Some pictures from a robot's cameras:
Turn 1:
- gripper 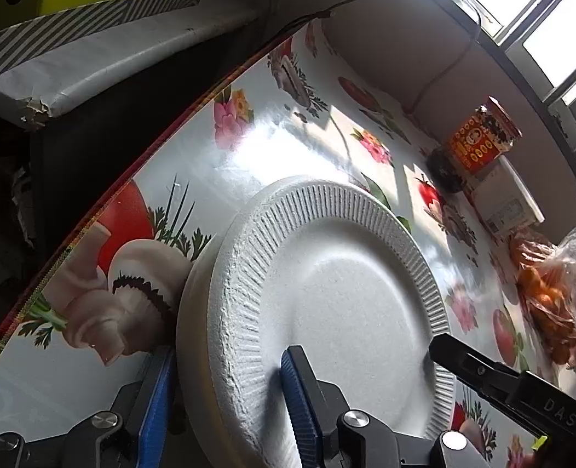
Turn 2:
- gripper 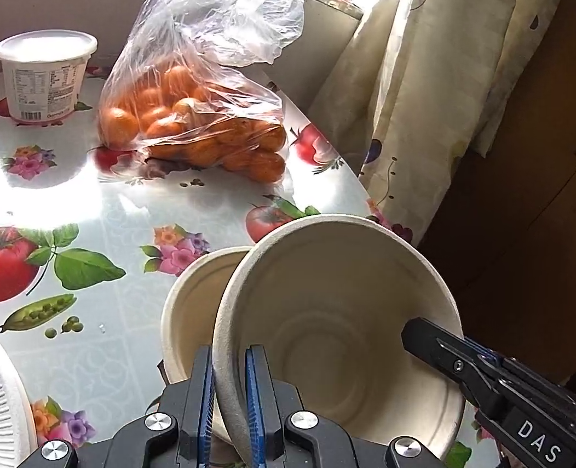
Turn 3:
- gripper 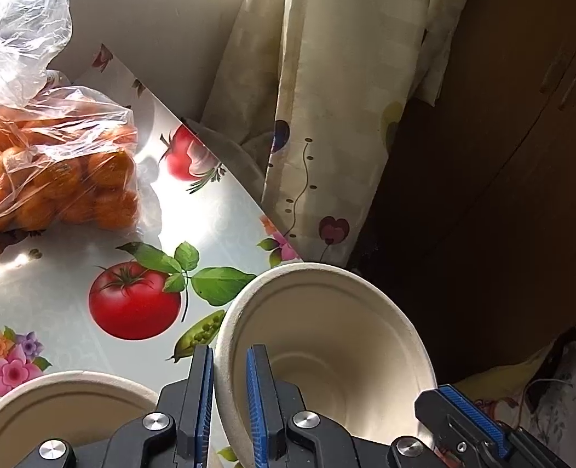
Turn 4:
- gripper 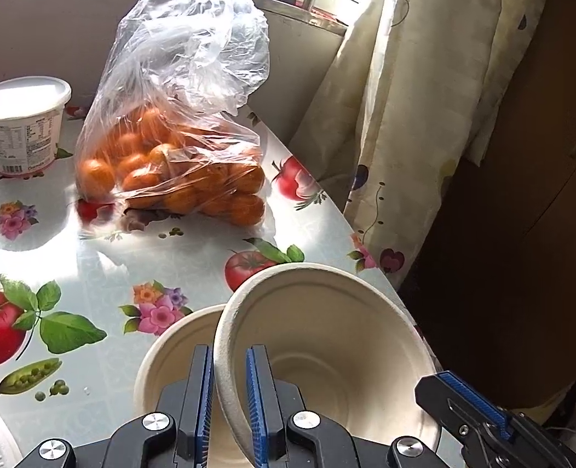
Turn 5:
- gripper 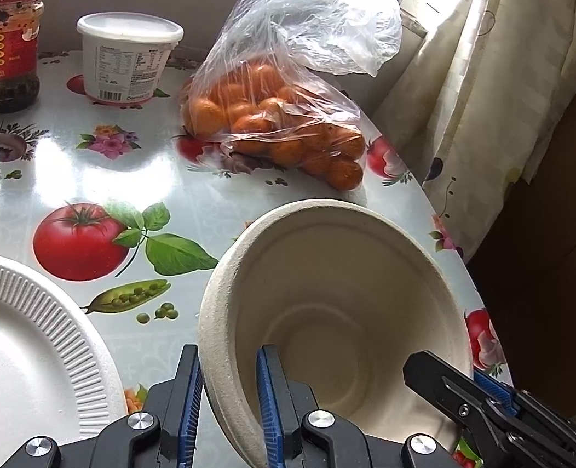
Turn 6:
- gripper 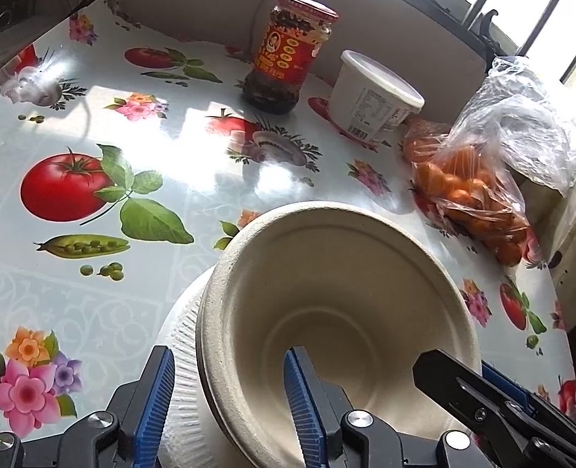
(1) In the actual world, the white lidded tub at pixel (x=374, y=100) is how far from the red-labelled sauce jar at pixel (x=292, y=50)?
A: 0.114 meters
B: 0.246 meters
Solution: A
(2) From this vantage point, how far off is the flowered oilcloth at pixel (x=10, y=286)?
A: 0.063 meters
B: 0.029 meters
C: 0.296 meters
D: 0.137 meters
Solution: D
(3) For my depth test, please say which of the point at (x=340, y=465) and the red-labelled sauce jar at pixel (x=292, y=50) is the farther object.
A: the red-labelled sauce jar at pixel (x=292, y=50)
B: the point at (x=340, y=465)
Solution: A
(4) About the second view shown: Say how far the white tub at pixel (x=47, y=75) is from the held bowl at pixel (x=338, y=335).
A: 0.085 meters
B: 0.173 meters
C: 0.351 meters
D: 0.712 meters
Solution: C
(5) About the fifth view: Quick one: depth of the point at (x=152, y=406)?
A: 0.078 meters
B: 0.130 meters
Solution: A
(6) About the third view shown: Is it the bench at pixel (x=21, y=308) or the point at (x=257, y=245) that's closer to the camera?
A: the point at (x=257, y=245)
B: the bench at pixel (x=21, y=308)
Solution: B
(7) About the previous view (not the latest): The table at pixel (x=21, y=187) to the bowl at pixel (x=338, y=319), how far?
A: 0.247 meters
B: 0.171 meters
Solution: A
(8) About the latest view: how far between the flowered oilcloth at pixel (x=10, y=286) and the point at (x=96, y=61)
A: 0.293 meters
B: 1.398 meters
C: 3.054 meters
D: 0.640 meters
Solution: A
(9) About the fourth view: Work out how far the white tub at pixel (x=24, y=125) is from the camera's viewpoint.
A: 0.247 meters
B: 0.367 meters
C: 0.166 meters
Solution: A
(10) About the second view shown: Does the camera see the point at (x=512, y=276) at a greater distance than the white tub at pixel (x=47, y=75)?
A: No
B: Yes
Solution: B
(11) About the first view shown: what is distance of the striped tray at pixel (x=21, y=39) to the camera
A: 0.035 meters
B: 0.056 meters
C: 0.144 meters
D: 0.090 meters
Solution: C
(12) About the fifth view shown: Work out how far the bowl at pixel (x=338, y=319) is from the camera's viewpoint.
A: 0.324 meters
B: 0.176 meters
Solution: B
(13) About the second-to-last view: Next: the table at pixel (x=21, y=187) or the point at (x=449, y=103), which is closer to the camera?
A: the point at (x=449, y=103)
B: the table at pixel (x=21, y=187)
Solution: B
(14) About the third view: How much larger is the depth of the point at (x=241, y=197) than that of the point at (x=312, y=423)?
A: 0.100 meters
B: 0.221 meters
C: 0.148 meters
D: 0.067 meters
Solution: B
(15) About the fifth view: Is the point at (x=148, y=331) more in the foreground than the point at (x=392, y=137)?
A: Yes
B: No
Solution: A
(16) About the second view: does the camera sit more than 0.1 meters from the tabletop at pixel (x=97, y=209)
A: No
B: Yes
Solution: B
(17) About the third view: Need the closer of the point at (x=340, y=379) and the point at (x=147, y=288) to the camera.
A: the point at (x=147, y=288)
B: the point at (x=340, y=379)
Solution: B
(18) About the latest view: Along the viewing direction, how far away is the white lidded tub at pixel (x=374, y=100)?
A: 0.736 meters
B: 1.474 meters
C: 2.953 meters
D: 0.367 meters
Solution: D
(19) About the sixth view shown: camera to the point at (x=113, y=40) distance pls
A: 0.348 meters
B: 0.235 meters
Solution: A
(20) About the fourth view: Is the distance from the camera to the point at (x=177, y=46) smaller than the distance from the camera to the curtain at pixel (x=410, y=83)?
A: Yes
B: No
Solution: A
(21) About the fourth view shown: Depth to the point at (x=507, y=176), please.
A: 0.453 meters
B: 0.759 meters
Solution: B
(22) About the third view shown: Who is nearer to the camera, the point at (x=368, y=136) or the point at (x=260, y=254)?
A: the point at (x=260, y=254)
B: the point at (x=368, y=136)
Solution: A
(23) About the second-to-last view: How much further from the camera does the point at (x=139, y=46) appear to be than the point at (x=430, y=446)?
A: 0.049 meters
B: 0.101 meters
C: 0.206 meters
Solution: C
